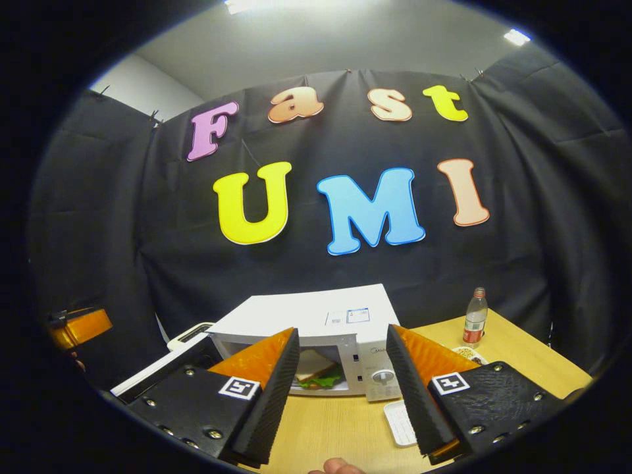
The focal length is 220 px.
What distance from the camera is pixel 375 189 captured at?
0.687 metres

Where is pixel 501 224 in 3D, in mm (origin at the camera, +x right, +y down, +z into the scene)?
(731, -64, 590)

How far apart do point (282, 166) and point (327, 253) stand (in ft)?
1.278

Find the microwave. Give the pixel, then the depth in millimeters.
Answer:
(316, 316), 424 millimeters

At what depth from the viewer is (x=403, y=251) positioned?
26.20 inches

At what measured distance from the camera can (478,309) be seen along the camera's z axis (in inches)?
15.60

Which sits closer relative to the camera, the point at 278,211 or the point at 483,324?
the point at 483,324

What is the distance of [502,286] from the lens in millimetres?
563

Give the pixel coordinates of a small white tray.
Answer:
[402, 422]

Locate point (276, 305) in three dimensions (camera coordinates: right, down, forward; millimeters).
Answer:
(-108, 203, 520)

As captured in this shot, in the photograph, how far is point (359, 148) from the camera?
2.286ft

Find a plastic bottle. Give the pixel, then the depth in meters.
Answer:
(476, 316), 0.396 meters

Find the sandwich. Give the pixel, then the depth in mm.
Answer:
(316,376), 414 mm

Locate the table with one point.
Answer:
(336,428)

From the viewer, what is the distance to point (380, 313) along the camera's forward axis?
15.34 inches

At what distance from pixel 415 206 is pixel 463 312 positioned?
0.490 metres

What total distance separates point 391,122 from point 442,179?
325mm

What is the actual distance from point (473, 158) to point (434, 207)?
33.5cm

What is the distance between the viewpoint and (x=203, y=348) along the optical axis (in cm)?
35.5

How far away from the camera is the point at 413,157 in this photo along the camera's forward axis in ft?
2.197

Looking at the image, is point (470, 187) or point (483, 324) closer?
point (483, 324)
